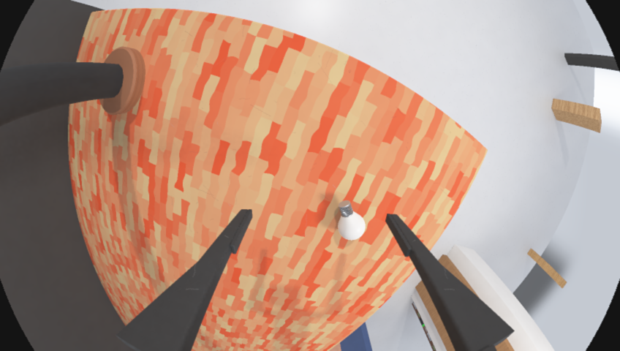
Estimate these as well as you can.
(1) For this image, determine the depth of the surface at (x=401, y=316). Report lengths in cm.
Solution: About 156.7 cm
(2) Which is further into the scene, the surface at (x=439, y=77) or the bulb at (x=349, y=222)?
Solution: The surface at (x=439, y=77)
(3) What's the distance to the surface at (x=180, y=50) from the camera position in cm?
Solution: About 16.6 cm
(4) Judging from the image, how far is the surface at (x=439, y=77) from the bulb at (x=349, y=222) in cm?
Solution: About 109.0 cm
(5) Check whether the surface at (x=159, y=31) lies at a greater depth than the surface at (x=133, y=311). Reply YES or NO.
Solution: NO
